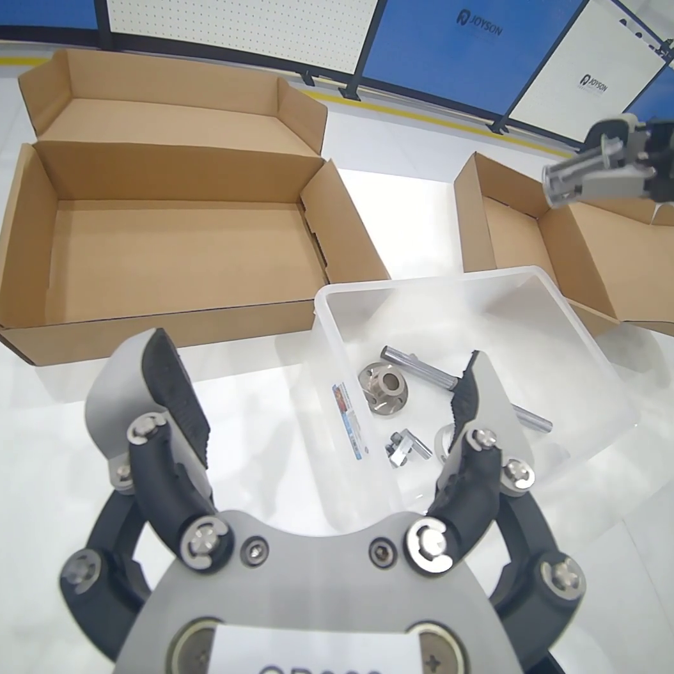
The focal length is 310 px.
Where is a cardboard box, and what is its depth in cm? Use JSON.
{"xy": [174, 195], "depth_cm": 37.1}
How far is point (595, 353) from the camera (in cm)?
29.4
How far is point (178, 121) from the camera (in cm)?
38.8
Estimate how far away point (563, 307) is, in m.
0.319
